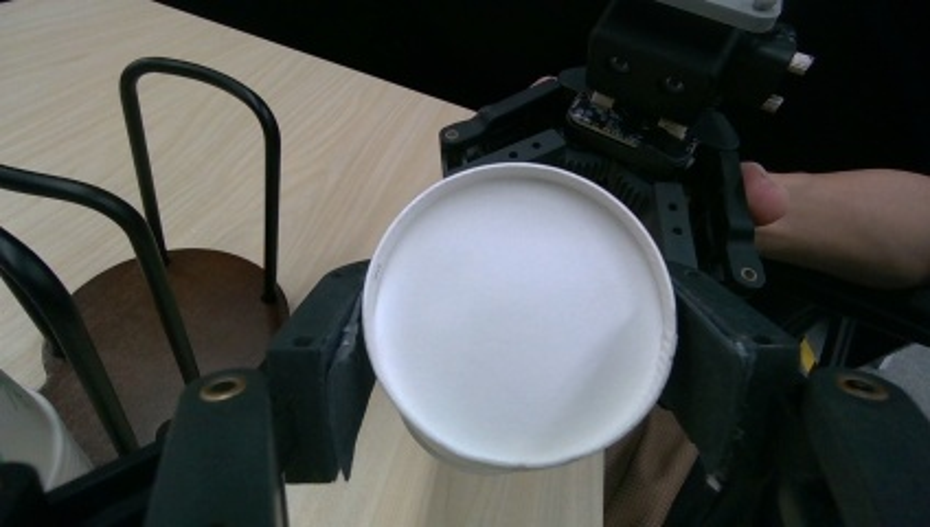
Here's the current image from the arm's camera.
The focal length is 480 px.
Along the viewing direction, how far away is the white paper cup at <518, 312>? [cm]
8.2 cm
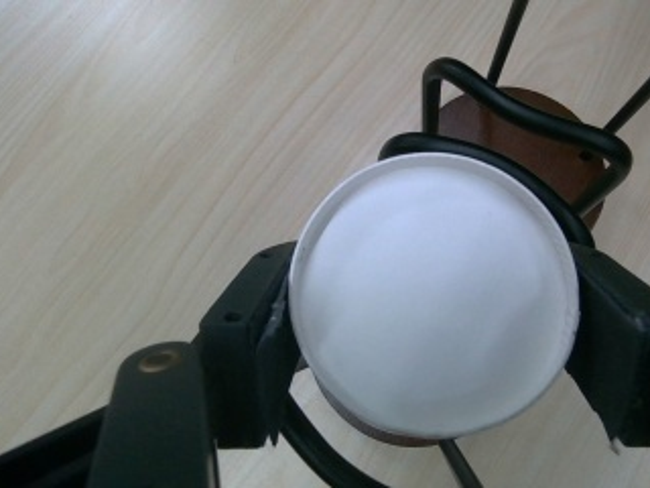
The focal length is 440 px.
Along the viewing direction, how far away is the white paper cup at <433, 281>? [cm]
8.2 cm
